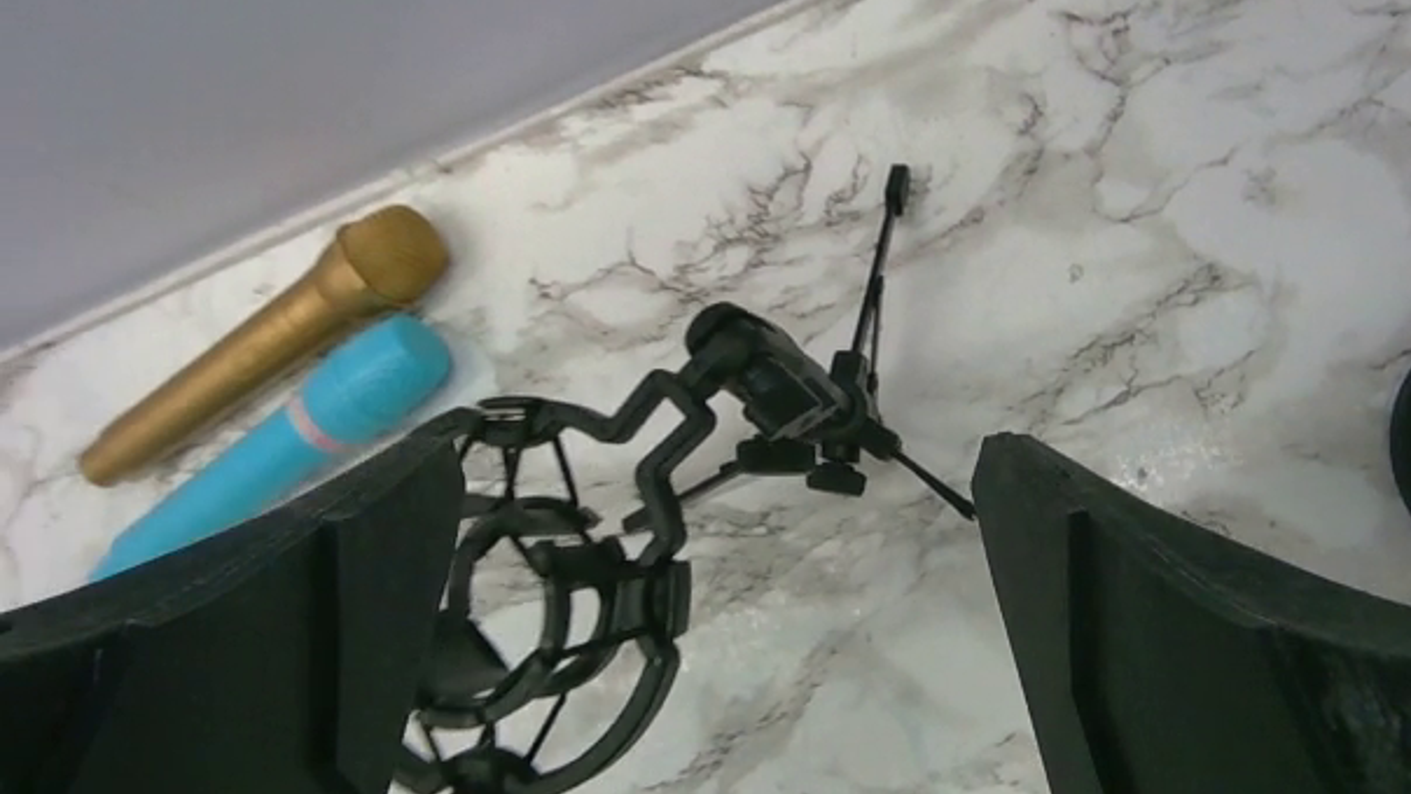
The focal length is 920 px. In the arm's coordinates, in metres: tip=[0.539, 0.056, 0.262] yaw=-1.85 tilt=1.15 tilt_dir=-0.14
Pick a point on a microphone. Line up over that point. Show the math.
Microphone: at (381, 262)
Going straight down, the gripper lands at: (915, 528)
Error right in the picture ≈ -0.236 m
Error up in the picture ≈ 0.126 m
Picture right, in the arm's axes = (cos(yaw), sin(yaw)) = (cos(-1.85), sin(-1.85)) = (-0.276, -0.961)
Picture up, in the arm's axes = (-sin(yaw), cos(yaw)) = (0.961, -0.276)
Move = error right × picture right + error up × picture up = -0.236 × (-0.276, -0.961) + 0.126 × (0.961, -0.276) = (0.186, 0.192) m
Goal = tip + move = (0.539, 0.056) + (0.186, 0.192) = (0.725, 0.248) m
Length of the move = √(0.186² + 0.192²) = 0.267 m
Lined up to begin with (within 0.02 m)? 0.267 ≥ 0.02, so no
